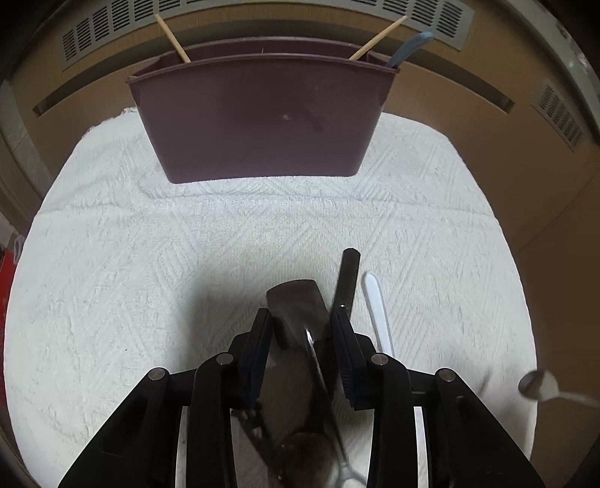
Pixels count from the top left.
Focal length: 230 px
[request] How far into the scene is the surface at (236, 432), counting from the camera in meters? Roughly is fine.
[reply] 0.10 meters
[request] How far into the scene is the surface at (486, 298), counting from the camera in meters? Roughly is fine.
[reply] 0.15 meters
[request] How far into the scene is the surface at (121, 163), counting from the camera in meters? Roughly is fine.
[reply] 0.18 meters
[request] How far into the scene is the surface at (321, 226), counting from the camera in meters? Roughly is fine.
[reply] 0.17 meters
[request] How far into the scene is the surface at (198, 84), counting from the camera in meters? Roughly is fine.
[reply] 0.10 meters
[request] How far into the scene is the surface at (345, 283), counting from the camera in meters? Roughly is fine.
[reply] 0.15 meters
